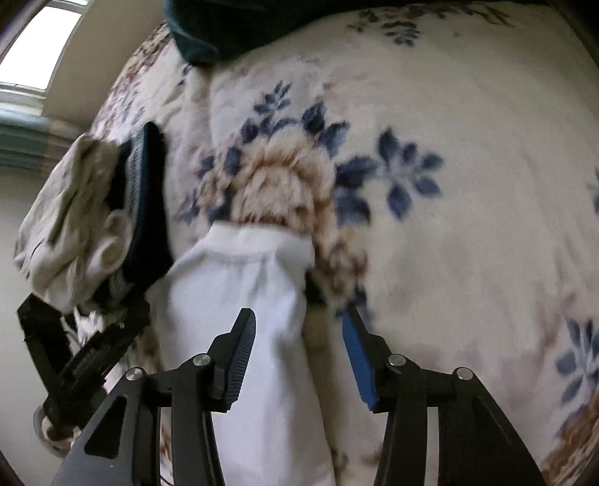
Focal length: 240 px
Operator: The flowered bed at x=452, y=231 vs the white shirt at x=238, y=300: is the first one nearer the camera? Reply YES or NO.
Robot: YES
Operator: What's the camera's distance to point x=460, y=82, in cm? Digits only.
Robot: 12.7
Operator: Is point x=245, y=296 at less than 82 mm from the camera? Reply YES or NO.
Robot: NO
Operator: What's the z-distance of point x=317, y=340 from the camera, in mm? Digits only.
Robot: 164
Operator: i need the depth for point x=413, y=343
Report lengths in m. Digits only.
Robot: 0.131
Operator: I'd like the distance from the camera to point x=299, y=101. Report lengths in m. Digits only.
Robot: 0.193
